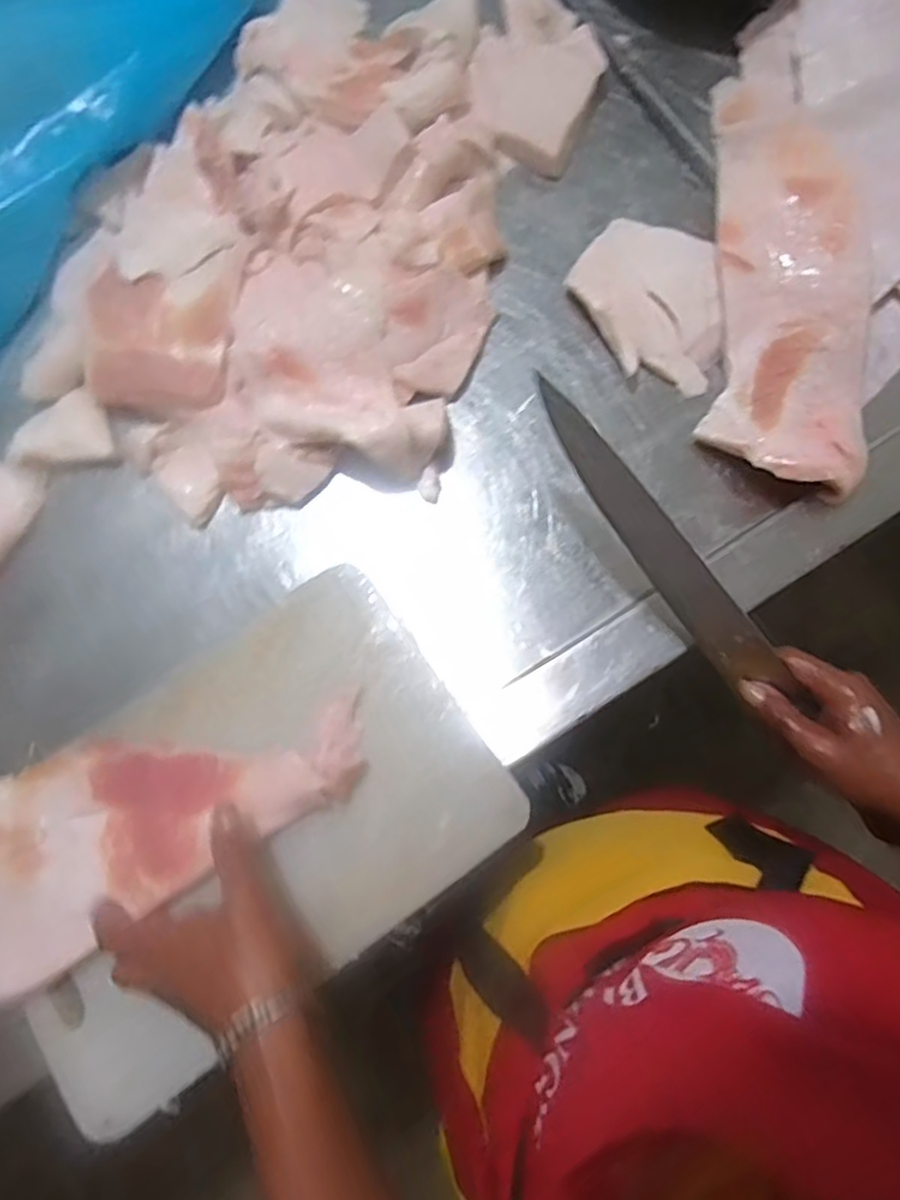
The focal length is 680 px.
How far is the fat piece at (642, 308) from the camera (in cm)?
56.7
